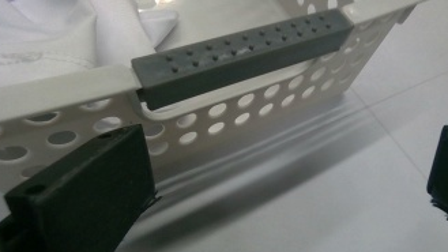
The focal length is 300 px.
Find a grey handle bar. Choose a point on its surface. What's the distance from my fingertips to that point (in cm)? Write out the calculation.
Where the fingertips would meet: pixel (281, 150), depth ~ 10.8 cm
Grey handle bar: pixel (243, 56), depth ~ 9.0 cm
Forward = object depth - fingertip depth = 9.0 - 10.8 = -1.8 cm
Right of the fingertips ~ -1.2 cm
Down from the fingertips ~ -2.8 cm
Distance = sqrt(forward**2 + right**2 + down**2) = sqrt((-1.8)**2 + (-1.2)**2 + (-2.8)**2) = 3.5 cm
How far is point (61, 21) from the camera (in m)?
0.12
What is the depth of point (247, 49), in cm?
9.1
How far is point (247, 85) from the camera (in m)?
0.13
